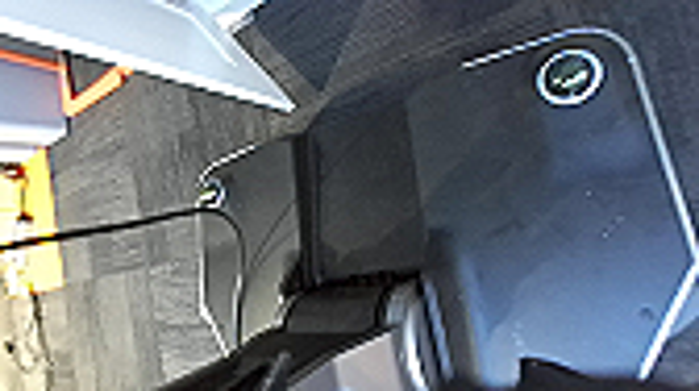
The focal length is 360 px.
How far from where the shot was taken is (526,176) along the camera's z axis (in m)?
0.380

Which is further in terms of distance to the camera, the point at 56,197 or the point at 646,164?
the point at 56,197

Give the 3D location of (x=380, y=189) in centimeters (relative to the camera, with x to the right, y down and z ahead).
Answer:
(5.8, -1.3, 50.6)

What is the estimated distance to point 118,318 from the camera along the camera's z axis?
4.187 feet

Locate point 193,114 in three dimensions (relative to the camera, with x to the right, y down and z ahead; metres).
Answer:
(-0.424, -0.246, 1.054)

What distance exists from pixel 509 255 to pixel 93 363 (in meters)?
1.589

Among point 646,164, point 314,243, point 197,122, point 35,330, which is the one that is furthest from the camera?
point 35,330

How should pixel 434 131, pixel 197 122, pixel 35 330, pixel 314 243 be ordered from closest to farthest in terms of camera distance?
1. pixel 434 131
2. pixel 314 243
3. pixel 197 122
4. pixel 35 330

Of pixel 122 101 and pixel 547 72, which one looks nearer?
pixel 547 72

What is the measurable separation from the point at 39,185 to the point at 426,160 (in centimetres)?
179.5

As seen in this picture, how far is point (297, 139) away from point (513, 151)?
31.5cm

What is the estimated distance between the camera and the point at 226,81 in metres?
0.649

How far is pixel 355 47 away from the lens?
78.8cm

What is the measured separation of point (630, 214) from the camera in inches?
13.06

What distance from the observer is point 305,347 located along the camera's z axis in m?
0.334

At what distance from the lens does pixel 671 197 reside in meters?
0.317

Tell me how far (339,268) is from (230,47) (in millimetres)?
574

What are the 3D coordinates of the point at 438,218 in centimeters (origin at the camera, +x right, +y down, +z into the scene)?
(11.7, 2.3, 42.6)

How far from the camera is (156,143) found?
1146 mm

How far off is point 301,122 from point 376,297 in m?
0.572

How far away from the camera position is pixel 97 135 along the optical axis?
4.332 ft

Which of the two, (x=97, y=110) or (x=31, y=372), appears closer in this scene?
(x=97, y=110)

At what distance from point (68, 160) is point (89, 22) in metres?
1.213
